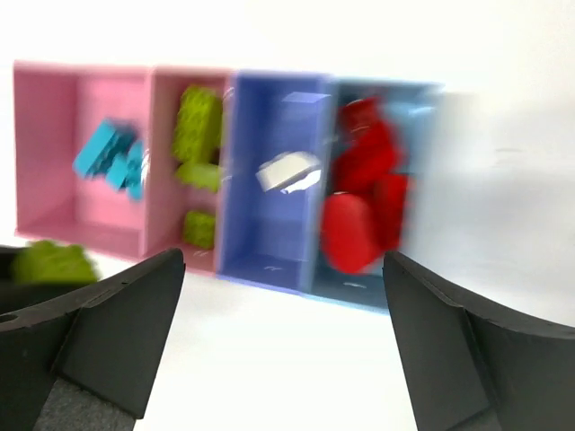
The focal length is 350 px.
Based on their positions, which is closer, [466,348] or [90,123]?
[466,348]

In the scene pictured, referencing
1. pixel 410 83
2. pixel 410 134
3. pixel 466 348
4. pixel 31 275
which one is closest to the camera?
pixel 466 348

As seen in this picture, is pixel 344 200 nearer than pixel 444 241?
Yes

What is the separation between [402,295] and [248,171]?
230 mm

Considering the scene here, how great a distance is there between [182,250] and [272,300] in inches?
4.06

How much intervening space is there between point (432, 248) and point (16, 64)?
0.419m

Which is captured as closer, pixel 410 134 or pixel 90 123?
pixel 410 134

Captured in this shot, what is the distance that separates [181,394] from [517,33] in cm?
49.1

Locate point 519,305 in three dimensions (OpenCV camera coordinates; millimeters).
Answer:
(196, 81, 305)

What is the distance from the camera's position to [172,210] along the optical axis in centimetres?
34.7

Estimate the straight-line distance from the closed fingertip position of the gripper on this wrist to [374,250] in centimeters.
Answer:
13.4

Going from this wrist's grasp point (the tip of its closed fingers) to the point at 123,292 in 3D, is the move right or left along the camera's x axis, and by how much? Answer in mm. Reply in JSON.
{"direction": "left", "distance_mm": 43}

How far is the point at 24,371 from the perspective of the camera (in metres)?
0.065

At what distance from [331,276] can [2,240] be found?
42.9cm

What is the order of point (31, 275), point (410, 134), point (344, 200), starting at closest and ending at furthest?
1. point (31, 275)
2. point (344, 200)
3. point (410, 134)

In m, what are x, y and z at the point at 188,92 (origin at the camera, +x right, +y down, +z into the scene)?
(-0.097, -0.110, 0.318)

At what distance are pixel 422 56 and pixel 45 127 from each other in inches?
14.82

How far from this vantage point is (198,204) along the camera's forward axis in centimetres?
37.0

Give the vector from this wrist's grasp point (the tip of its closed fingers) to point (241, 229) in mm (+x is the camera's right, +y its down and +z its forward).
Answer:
(-45, -4, 182)

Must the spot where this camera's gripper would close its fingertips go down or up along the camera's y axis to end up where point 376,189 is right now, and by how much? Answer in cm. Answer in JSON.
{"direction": "up", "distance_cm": 3.9}

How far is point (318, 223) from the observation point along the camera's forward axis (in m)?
0.286

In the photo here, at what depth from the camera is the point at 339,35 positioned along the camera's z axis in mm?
318

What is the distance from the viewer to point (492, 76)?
0.956ft

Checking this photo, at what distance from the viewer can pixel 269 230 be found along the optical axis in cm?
35.3

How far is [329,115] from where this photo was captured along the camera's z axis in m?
0.274

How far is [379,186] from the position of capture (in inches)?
11.41

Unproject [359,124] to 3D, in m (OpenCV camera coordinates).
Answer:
(0.054, -0.074, 0.296)
